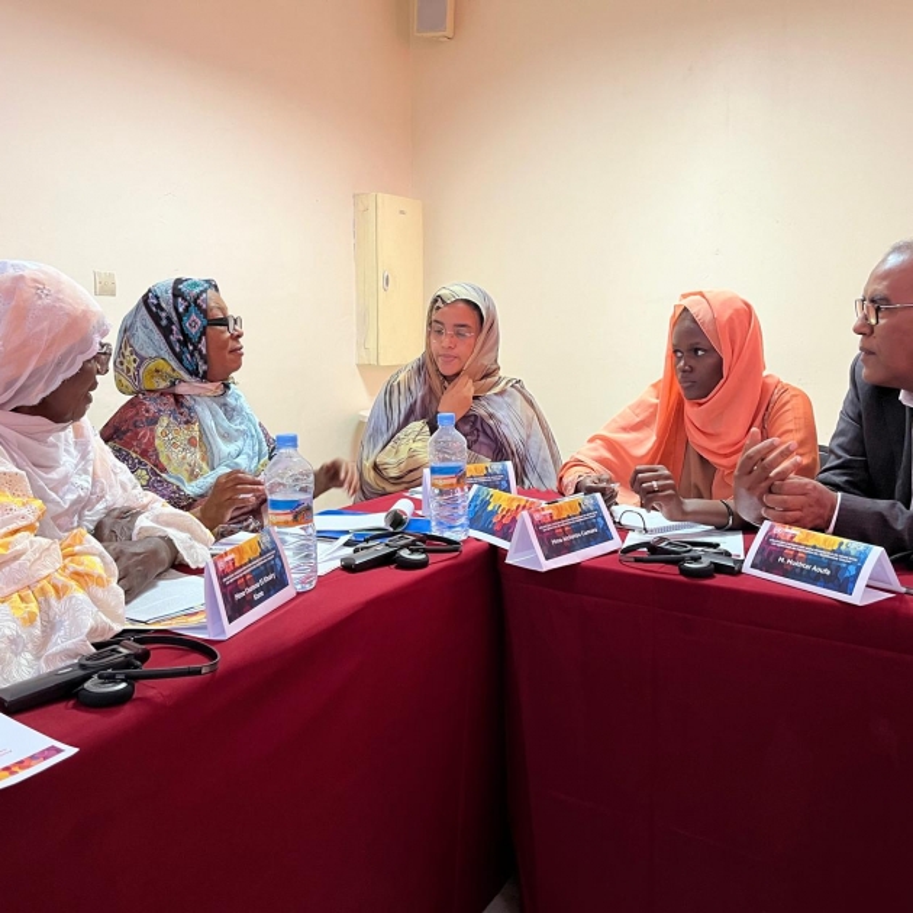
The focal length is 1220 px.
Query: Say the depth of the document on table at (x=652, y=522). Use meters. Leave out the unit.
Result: 2.03
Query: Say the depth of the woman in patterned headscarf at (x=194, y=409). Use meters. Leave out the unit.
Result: 2.45
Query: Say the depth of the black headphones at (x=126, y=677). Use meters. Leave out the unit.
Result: 1.38
